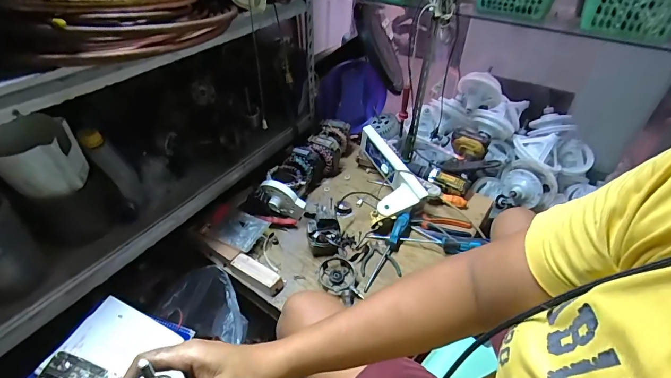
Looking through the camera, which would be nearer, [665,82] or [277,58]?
[277,58]

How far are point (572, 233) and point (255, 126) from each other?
94.3 centimetres

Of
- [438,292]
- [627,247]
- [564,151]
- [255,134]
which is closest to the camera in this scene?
[627,247]

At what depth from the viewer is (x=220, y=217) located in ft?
3.006

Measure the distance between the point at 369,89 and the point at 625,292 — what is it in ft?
3.578

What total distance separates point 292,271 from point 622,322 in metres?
0.721

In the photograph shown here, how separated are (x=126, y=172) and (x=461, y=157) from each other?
3.056ft

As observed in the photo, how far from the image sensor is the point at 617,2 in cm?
77.1

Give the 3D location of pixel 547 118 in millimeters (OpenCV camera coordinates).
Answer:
(720, -241, 1205)

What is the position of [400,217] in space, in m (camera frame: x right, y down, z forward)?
(0.174, 0.077, 0.947)

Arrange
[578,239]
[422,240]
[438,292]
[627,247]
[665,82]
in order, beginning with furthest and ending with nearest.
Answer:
[665,82] → [422,240] → [438,292] → [578,239] → [627,247]

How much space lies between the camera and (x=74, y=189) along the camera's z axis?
0.704m

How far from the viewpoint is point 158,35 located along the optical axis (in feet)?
1.937

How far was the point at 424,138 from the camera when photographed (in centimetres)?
134.2

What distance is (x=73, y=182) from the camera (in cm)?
69.6

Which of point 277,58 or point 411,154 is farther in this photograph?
point 411,154

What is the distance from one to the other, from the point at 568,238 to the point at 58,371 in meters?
0.783

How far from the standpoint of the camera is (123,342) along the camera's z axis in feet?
2.154

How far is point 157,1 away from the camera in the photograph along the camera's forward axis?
56.0 centimetres

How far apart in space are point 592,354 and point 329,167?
939 mm

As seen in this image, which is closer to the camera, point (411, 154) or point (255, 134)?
point (255, 134)

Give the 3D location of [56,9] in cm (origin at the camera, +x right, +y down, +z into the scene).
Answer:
(-39.2, -25.2, 49.6)

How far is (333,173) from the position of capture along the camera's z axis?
114.0 cm
